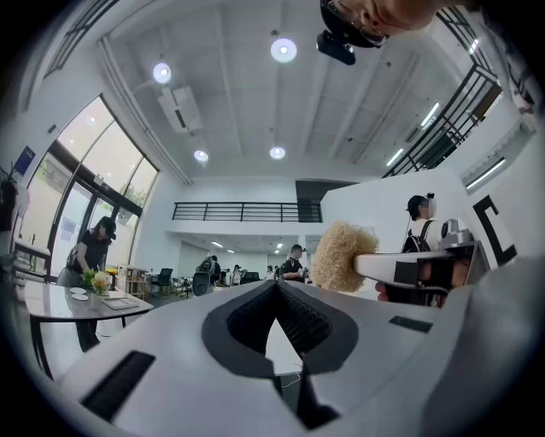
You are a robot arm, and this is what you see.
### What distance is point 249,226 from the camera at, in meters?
~4.426 meters

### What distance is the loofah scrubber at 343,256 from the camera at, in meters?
~0.146 meters

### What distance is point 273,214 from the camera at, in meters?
~4.799 meters

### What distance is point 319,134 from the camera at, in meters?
~4.421 meters

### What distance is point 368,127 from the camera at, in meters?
~3.757 meters

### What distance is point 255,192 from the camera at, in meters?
~5.058 meters

